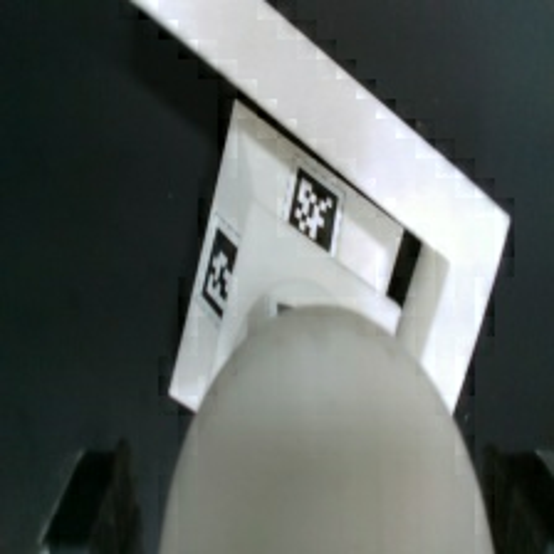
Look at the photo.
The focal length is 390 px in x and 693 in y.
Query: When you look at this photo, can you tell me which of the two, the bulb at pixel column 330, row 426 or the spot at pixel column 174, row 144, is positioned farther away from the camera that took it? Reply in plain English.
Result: The spot at pixel column 174, row 144 is farther.
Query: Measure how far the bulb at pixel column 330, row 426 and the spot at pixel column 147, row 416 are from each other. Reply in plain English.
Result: I get 15.0 centimeters.
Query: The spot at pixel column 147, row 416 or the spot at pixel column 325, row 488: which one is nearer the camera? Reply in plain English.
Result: The spot at pixel column 325, row 488, by the look of it.
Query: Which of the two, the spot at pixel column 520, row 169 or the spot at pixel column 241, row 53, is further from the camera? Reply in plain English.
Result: Farther: the spot at pixel column 520, row 169
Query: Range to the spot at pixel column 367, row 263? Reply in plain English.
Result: About 17.3 centimeters from the camera.
